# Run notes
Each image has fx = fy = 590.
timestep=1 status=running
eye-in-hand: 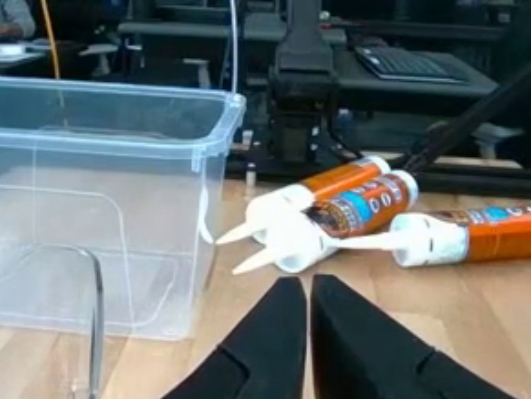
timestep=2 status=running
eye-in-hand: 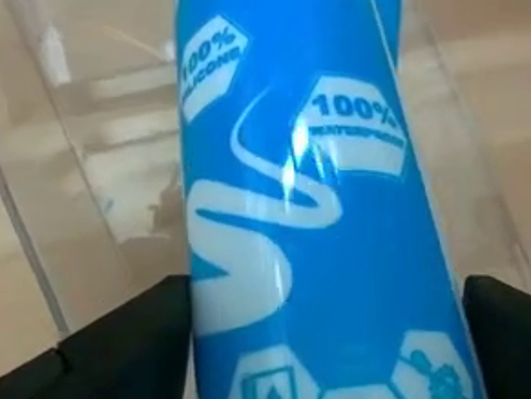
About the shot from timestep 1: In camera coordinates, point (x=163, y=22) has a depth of 51.0 in.
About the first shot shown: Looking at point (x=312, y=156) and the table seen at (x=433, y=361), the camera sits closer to the table seen at (x=433, y=361).
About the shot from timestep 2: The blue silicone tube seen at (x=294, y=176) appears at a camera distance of 3.8 in.
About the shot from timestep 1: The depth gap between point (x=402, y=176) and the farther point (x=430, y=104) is 22.3 in.
